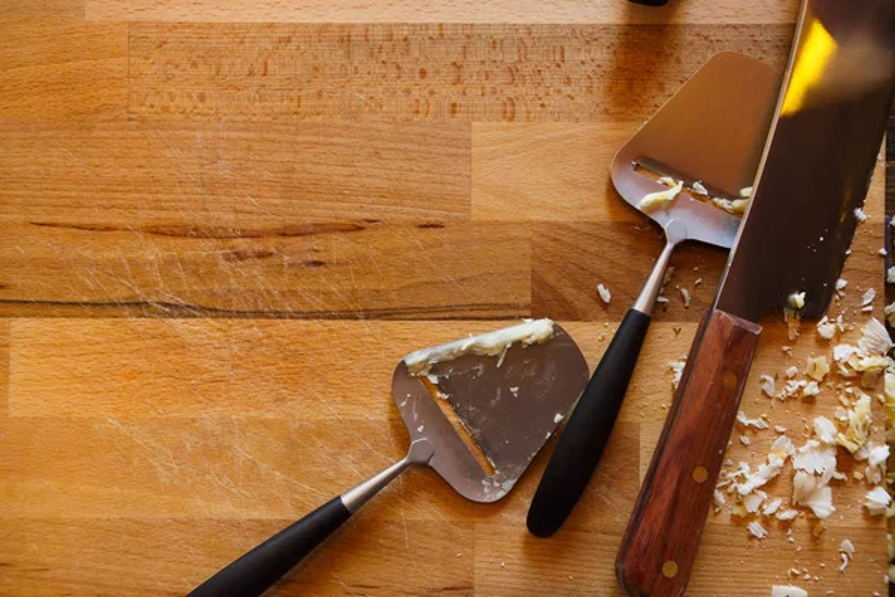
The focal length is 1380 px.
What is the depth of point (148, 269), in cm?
62.2
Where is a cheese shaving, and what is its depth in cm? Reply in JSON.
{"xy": [481, 345], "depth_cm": 61.2}
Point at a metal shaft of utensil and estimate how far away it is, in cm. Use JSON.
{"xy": [660, 269], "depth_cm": 60.8}
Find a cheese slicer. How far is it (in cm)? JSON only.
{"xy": [701, 209], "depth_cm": 61.3}
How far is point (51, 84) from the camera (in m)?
0.626
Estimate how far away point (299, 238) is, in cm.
62.3
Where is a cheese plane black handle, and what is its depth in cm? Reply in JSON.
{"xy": [586, 429], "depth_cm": 59.3}
